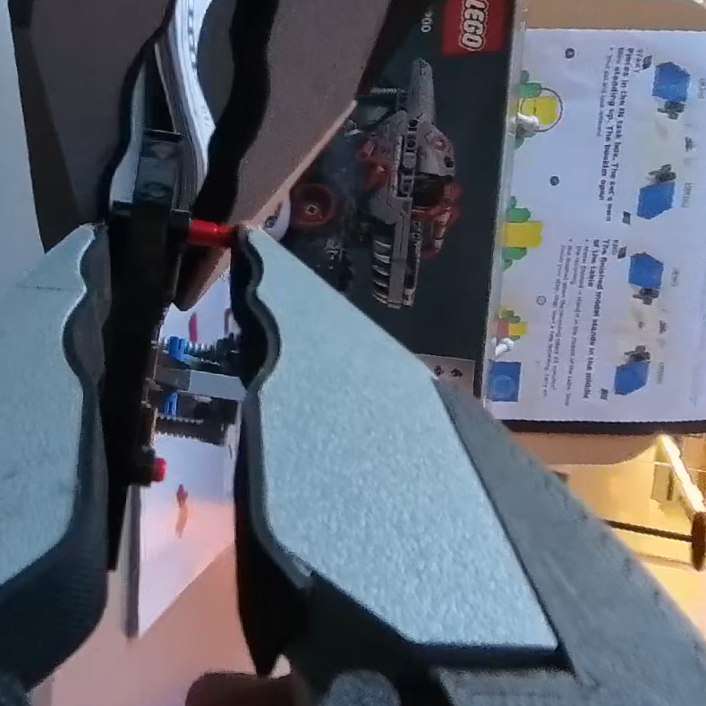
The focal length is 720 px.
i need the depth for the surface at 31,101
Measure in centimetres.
12.7
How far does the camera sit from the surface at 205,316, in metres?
0.372
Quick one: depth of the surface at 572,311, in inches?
23.2
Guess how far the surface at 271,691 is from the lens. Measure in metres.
0.403
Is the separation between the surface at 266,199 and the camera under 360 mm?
yes
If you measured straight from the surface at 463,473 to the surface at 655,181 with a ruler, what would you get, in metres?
0.548
